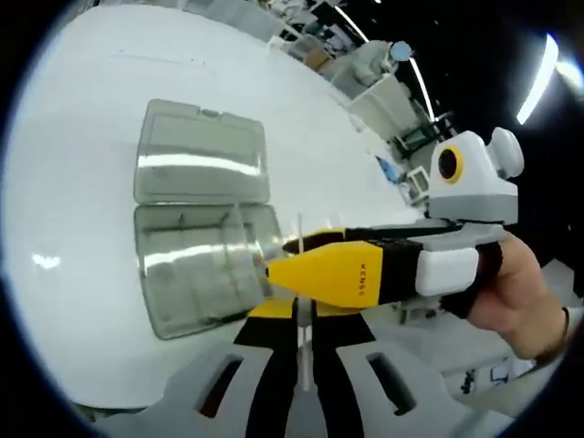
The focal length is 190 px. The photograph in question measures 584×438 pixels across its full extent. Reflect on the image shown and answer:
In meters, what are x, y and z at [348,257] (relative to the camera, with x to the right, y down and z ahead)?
(0.019, 0.018, 0.073)

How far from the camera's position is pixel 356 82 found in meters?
1.24

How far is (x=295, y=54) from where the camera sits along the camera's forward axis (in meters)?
2.09

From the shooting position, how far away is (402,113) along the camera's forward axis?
1.18m

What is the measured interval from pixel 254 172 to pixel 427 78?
5266mm

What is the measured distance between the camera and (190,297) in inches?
6.62

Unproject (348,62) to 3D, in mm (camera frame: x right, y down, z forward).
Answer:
(360, -1125, 1106)

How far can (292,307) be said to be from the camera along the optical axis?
0.297 ft

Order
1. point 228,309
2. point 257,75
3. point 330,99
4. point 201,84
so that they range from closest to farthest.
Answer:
point 228,309
point 201,84
point 257,75
point 330,99

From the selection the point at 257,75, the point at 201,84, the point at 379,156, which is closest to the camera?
the point at 201,84

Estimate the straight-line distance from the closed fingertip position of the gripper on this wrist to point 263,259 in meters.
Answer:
0.13

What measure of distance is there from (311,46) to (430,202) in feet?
9.87

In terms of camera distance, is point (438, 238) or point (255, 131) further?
point (255, 131)

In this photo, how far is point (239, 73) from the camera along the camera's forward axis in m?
0.42

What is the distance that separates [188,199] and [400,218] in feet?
2.77

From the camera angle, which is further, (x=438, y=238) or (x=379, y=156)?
(x=379, y=156)

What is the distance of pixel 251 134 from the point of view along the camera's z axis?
0.812 feet

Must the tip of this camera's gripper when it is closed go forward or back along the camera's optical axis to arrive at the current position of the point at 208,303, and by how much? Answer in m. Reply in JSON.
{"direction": "forward", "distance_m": 0.055}

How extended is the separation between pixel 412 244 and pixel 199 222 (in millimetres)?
211

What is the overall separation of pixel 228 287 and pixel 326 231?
0.14m

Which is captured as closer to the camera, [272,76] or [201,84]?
[201,84]

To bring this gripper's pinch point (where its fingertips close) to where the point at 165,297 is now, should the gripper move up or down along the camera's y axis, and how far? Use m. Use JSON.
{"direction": "down", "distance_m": 0.037}

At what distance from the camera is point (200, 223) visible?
206mm

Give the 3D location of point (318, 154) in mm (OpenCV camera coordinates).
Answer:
(49, -151, 494)

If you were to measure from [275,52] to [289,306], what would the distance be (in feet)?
3.56

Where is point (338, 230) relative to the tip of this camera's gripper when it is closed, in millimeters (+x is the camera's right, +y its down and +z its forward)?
(33, -36, 29)

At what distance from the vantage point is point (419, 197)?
1.07 metres
